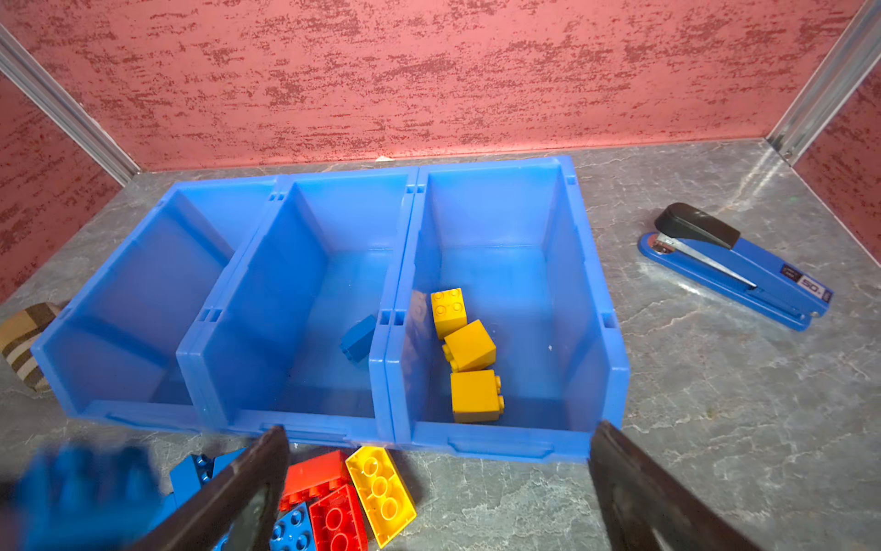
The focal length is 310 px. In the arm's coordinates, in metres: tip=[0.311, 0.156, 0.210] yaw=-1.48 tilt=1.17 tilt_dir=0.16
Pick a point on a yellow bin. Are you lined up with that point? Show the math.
Yellow bin: pixel (615, 363)
Spot straight below the gripper: (479, 510)
Error right in the picture ~ 0.094 m
Error up in the picture ~ 0.058 m
Picture right, in the arm's axes = (cos(yaw), sin(yaw)) = (cos(-1.48), sin(-1.48)) = (0.091, -0.996)
Picture up, in the arm's axes = (-sin(yaw), cos(yaw)) = (0.996, 0.091)
Move = error right * picture right + error up * picture up = 0.094 * (0.091, -0.996) + 0.058 * (0.996, 0.091) = (0.066, -0.088) m
Target = tip + move = (0.311, 0.156) + (0.066, -0.088) = (0.377, 0.068) m
Distance to move = sqrt(0.066**2 + (-0.088)**2) = 0.110 m
Lined up (within 0.02 m)? 0.110 >= 0.02, so no
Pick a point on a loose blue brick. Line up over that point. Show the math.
Loose blue brick: pixel (357, 339)
Spot straight below the gripper: (479, 510)
Error right in the picture ~ -0.107 m
Error up in the picture ~ 0.126 m
Picture right, in the arm's axes = (cos(yaw), sin(yaw)) = (cos(-1.48), sin(-1.48)) = (0.091, -0.996)
Picture up, in the arm's axes = (-sin(yaw), cos(yaw)) = (0.996, 0.091)
Move = error right * picture right + error up * picture up = -0.107 * (0.091, -0.996) + 0.126 * (0.996, 0.091) = (0.116, 0.118) m
Target = tip + move = (0.311, 0.156) + (0.116, 0.118) = (0.427, 0.274) m
Distance to move = sqrt(0.116**2 + 0.118**2) = 0.165 m
Already lined up (within 0.02 m)? 0.165 >= 0.02, so no
